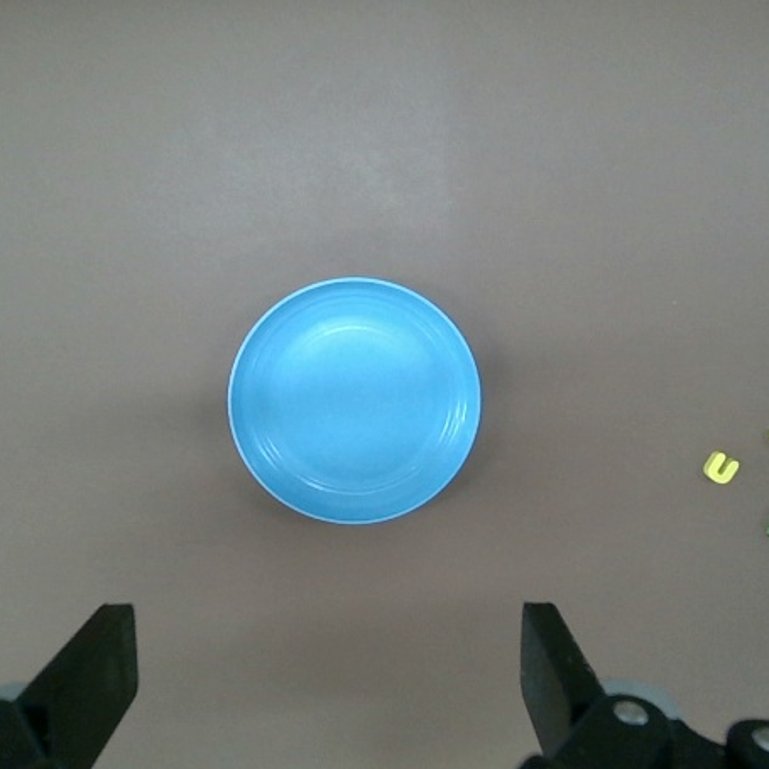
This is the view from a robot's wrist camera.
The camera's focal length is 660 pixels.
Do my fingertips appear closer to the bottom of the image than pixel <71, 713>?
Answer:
No.
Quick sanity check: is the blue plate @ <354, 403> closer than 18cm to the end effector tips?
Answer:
No.
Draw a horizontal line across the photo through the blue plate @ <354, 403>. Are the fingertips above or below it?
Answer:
Below.
